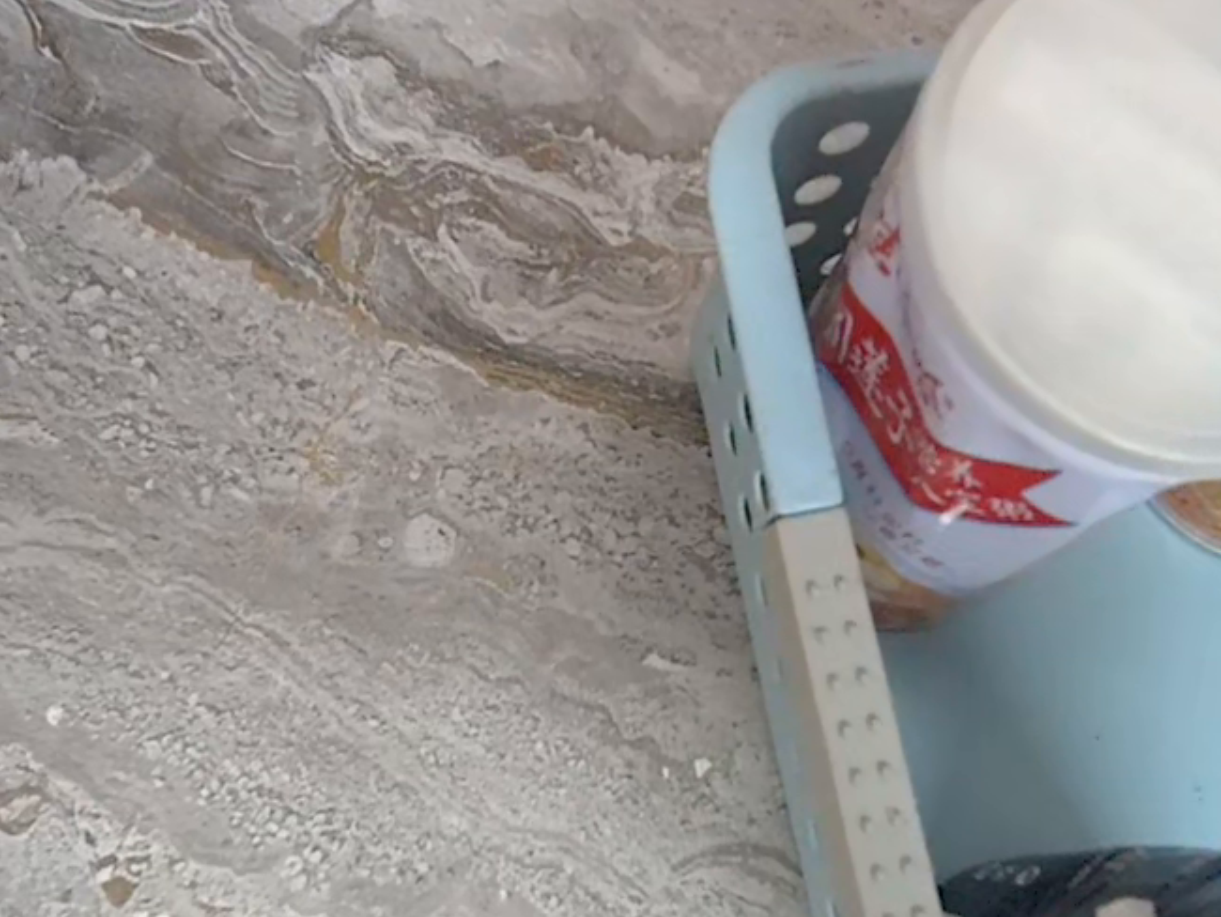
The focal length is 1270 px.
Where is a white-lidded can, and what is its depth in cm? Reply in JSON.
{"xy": [1137, 260], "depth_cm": 14.8}
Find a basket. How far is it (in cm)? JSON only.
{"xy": [1161, 690], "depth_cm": 27.0}
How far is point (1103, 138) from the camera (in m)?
0.150
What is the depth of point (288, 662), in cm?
24.4
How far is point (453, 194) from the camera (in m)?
0.267
